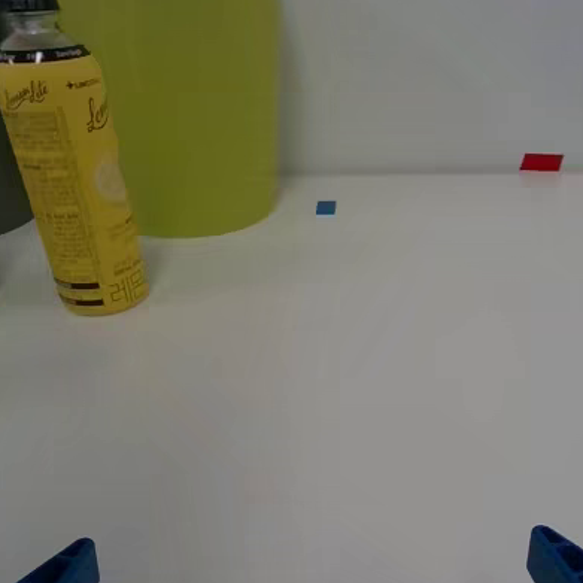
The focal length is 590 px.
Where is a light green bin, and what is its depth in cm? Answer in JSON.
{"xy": [188, 42], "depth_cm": 43.5}
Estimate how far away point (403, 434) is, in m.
0.312
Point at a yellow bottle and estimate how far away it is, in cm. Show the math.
Pixel: (54, 105)
Edge pixels: (15, 152), (112, 124)
Size in pixels = √((112 - 15)² + (152 - 124)²) = 101 px
Physical size ≈ 6.2 cm
Distance from the camera = focal length × physical size / size in pixels = 590 × 6.2 / 101 = 36.2 cm
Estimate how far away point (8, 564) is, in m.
0.252
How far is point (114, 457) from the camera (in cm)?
30.4
